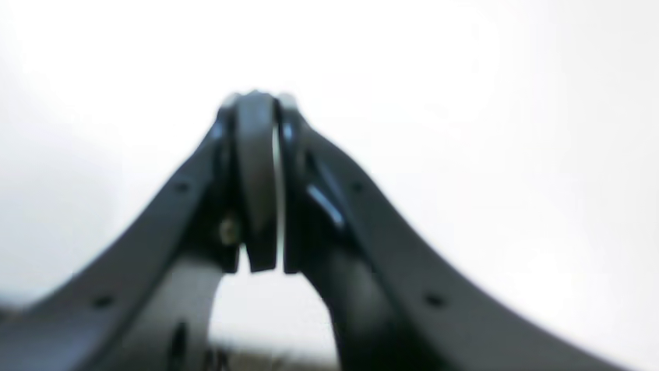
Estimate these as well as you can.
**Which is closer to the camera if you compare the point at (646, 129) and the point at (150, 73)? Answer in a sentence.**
Of the two, the point at (646, 129) and the point at (150, 73), the one nearest the camera is the point at (150, 73).

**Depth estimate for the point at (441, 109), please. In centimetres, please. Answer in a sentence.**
From the lens, the point at (441, 109) is about 21.7 cm away.

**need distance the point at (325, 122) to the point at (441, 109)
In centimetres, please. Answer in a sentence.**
The vector from the point at (325, 122) to the point at (441, 109) has a length of 5.8 cm.

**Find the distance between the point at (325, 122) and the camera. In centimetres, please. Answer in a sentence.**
The estimated depth of the point at (325, 122) from the camera is 20.6 cm.

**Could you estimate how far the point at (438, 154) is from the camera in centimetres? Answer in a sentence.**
The distance between the camera and the point at (438, 154) comes out to 21.1 cm.

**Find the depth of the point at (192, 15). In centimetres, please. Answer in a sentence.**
From the lens, the point at (192, 15) is about 20.7 cm away.

